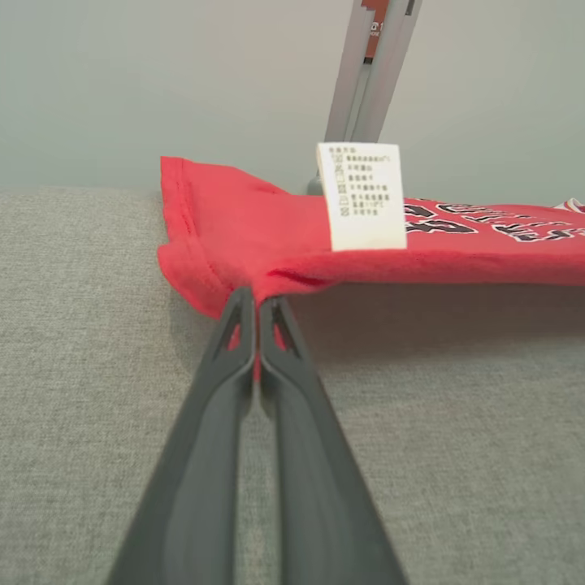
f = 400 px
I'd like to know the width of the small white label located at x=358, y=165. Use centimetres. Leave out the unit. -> 2
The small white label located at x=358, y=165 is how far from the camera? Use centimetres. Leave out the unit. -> 10
